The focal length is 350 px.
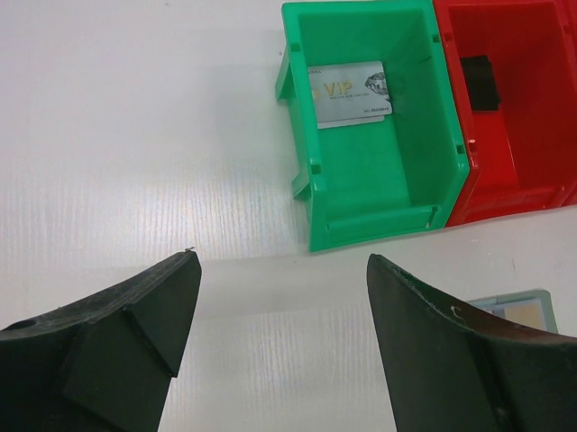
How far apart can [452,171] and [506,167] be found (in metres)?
0.129

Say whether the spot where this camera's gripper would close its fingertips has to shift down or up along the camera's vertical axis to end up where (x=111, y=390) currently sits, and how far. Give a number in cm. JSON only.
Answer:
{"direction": "down", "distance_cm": 2.3}

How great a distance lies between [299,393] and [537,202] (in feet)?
0.871

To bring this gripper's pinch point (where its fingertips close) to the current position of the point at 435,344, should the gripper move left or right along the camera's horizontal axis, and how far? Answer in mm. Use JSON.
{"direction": "right", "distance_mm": 35}

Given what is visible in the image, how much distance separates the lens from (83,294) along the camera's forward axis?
280 millimetres

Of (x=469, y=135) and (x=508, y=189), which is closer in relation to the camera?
(x=469, y=135)

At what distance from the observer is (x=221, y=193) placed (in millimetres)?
306

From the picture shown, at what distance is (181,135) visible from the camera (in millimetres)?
306

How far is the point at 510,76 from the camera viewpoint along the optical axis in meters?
0.342

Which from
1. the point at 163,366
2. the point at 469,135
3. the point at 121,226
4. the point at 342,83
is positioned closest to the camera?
the point at 163,366

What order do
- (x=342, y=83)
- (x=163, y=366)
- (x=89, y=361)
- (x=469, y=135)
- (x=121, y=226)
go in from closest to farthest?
(x=89, y=361), (x=163, y=366), (x=469, y=135), (x=121, y=226), (x=342, y=83)

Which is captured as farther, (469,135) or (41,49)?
(41,49)

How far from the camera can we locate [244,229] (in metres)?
0.306

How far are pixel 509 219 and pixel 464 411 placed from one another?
1.118 feet

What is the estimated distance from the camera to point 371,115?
0.332m

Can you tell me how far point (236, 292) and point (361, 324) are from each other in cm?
11.4

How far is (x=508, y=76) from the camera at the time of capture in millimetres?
345

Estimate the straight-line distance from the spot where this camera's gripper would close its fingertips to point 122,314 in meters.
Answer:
0.075

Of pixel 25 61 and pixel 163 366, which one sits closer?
pixel 163 366

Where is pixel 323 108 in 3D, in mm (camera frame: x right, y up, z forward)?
(28, 102, 325)

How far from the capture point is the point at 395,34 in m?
0.296

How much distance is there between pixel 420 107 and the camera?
0.292 metres

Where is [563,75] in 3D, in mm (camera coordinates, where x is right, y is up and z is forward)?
(228, 122, 294)

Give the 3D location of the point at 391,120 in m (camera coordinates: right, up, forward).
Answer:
(0.095, 0.095, 0.337)

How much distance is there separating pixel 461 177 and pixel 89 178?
0.296 metres

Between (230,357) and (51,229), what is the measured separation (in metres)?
0.178

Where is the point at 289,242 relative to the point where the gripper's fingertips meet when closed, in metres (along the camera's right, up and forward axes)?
(0.002, -0.004, 0.161)
